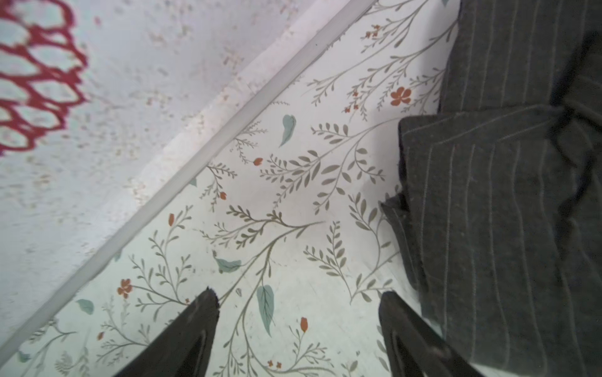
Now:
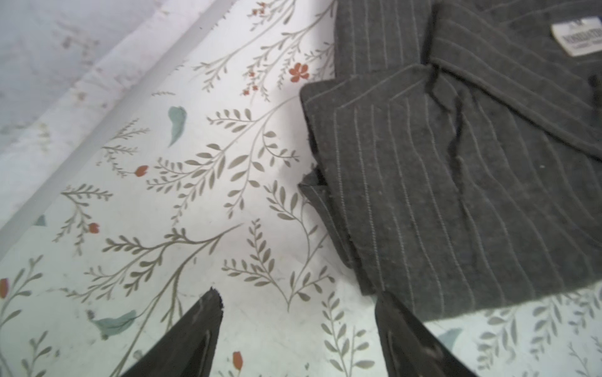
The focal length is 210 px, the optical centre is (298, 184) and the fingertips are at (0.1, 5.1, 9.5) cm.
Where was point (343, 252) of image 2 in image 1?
[412, 273]
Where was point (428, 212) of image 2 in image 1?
[513, 266]
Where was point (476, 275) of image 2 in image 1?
[557, 345]
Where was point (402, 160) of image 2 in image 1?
[496, 206]
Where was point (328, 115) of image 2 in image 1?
[424, 150]
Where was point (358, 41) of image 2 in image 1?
[472, 76]
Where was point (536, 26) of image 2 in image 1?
out of view
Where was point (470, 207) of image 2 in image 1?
[569, 277]
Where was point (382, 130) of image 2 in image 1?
[479, 172]
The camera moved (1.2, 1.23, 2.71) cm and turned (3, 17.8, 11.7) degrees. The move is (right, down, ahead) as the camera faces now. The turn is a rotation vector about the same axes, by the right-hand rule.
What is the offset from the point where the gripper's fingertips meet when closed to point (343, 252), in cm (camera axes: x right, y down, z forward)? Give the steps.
Same point in image 1: (412, 273)
Lens distortion: small, but non-square pixels can throw off triangulation
Depth ~ 11.6 cm
Right of the camera ~ 2.5 cm
Down from the camera ~ 3.5 cm
From the fingertips = (right, down, depth) - fingertips = (2.5, 3.5, 11.6) - (0.1, 5.1, 9.5) = (2.4, -1.6, 2.1) cm
Between the fingers? no
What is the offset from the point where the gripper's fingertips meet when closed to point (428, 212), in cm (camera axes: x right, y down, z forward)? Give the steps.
Same point in image 1: (513, 266)
Lens distortion: small, but non-square pixels can throw off triangulation
Depth ~ 10.5 cm
Right of the camera = (x - centre x) * depth / focal length = (428 - 298) * 10.5 / 210 = 6.5 cm
Down from the camera = (y - centre y) * depth / focal length = (212 - 184) * 10.5 / 210 = 1.4 cm
From the fingertips = (right, down, depth) - fingertips = (6.5, 1.4, 10.5) - (0.1, 5.1, 9.5) = (6.4, -3.7, 1.0) cm
Between the fingers? no
